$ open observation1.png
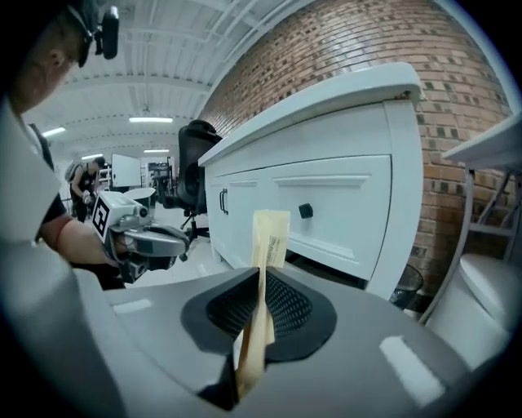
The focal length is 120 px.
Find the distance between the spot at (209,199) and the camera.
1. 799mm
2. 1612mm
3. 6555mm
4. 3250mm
1. 799mm
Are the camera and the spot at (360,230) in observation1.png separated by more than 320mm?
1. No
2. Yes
1. No
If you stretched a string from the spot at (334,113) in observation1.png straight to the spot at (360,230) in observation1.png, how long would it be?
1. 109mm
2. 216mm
2. 216mm
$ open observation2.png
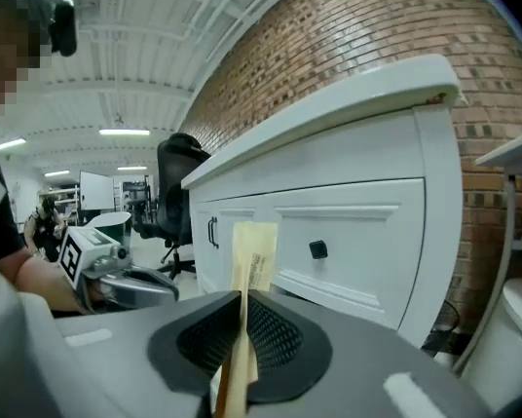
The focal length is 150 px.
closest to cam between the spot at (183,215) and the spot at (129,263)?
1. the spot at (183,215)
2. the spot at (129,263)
2. the spot at (129,263)
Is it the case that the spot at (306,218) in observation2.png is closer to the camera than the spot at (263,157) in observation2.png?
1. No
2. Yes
2. Yes
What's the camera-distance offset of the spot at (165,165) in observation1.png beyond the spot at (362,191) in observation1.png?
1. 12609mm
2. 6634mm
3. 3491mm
3. 3491mm
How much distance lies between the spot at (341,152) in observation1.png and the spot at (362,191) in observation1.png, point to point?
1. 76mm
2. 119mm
1. 76mm
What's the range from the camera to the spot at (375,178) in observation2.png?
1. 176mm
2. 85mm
1. 176mm
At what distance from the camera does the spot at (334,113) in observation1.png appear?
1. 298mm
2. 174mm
2. 174mm
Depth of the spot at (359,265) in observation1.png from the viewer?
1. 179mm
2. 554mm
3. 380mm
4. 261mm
1. 179mm
